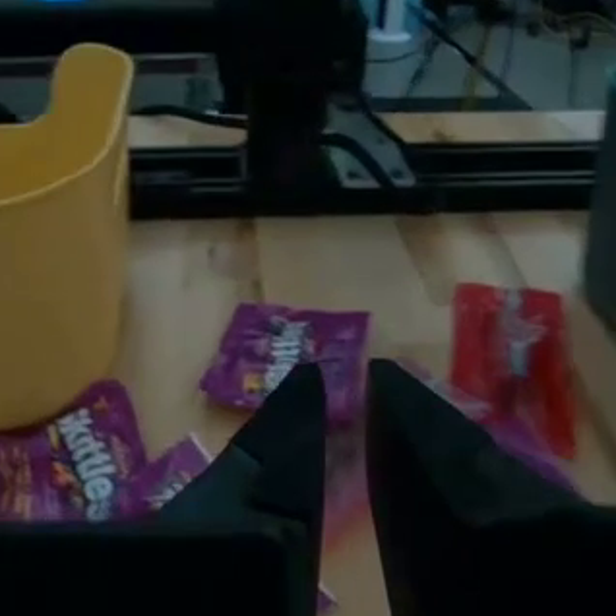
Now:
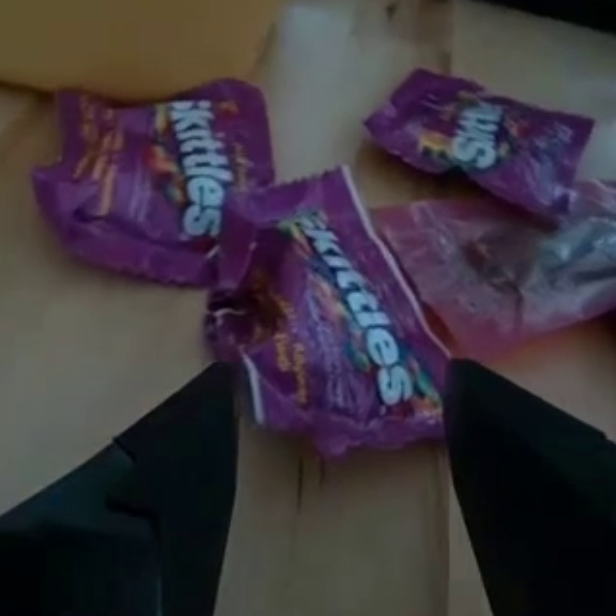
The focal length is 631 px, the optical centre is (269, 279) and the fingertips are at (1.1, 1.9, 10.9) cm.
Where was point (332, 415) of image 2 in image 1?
out of view
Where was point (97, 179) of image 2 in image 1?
[19, 511]
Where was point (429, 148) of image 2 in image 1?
[251, 387]
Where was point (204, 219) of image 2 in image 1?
[102, 509]
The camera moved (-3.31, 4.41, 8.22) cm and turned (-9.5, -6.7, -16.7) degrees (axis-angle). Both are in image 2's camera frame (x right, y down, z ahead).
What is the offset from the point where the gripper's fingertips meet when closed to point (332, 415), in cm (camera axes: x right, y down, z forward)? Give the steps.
Same point in image 1: out of view, so can't triangulate
Depth: about 12.0 cm
Right of the camera = (x - centre x) * depth / focal length = (332 - 269) * 12.0 / 631 = 1.2 cm
Down from the camera = (y - centre y) * depth / focal length = (415 - 279) * 12.0 / 631 = 2.6 cm
From the fingertips = (right, down, depth) - fingertips = (1.2, 2.6, 12.0) - (1.1, 1.9, 10.9) = (0.1, 0.7, 1.1) cm
Between the fingers? maybe
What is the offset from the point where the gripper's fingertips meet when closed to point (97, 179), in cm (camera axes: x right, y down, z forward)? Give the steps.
Same point in image 1: (19, 511)
Lens distortion: small
Corrected for the turn = (19, 511) rotated by (9.5, 6.7, 16.7) degrees = (71, 329)
Parallax in y = 329 - 179 = 150 px
Pixels from centre = 329 - 279 = 50 px
Depth = (focal length * move down - pixels from centre * move ahead) / parallax = (631 * 4.41 - 50 * 8.22) / 150 = (2782.71 - 411) / 150 = 2371.71 / 150 = 15.8 cm
Right of the camera = (x - centre x) * depth / focal length = (97 - 269) * 15.8 / 631 = -4.3 cm
Down from the camera = (y - centre y) * depth / focal length = (179 - 279) * 15.8 / 631 = -2.5 cm
From the fingertips = (right, down, depth) - fingertips = (-4.3, -2.5, 15.8) - (1.1, 1.9, 10.9) = (-5.4, -4.4, 4.9) cm
Between the fingers? no
